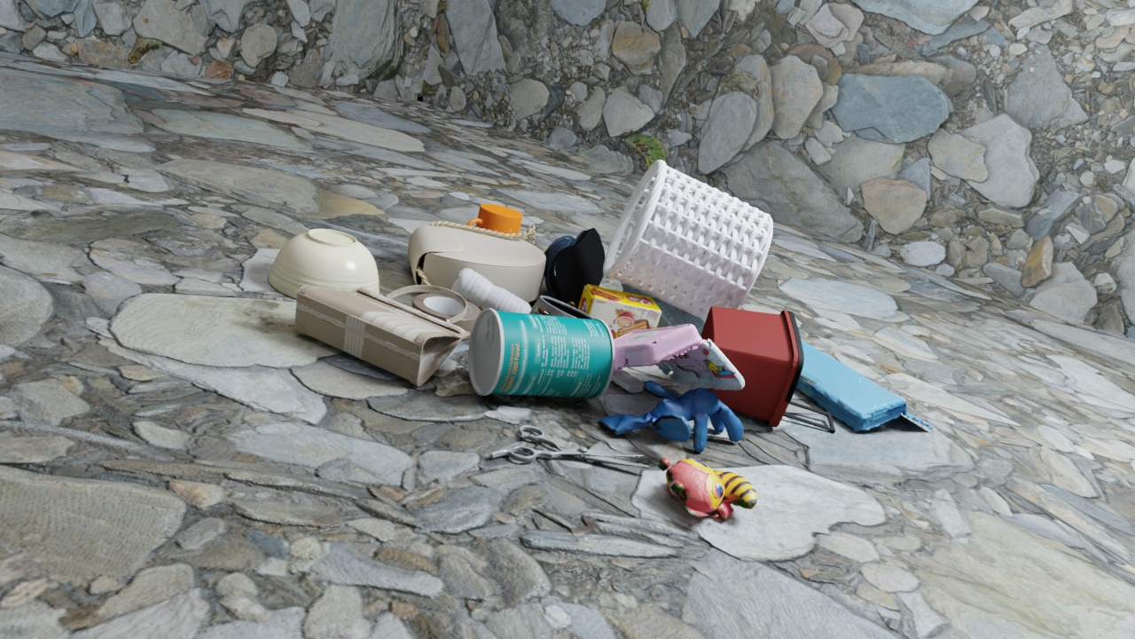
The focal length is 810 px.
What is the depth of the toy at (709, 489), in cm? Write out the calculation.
Edges: (660, 463), (757, 495)
Real size across the view ≈ 10.2 cm
Apparent size = √((757 - 660)² + (495 - 463)²) = 102 px
Distance = focal length · real size / apparent size = 810 · 10.2 / 102 = 81.0 cm
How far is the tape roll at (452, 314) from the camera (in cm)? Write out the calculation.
Edges: (418, 293), (476, 319)
Real size across the view ≈ 8.6 cm
Apparent size = √((476 - 418)² + (319 - 293)²) = 64 px
Distance = focal length · real size / apparent size = 810 · 8.6 / 64 = 108.8 cm
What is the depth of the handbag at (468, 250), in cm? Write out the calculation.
Edges: (407, 248), (544, 271)
Real size across the view ≈ 21.7 cm
Apparent size = √((544 - 407)² + (271 - 248)²) = 139 px
Distance = focal length · real size / apparent size = 810 · 21.7 / 139 = 126.5 cm
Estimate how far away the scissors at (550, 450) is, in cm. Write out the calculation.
Edges: (486, 457), (646, 463)
Real size across the view ≈ 16.5 cm
Apparent size = √((646 - 486)² + (463 - 457)²) = 160 px
Distance = focal length · real size / apparent size = 810 · 16.5 / 160 = 83.5 cm
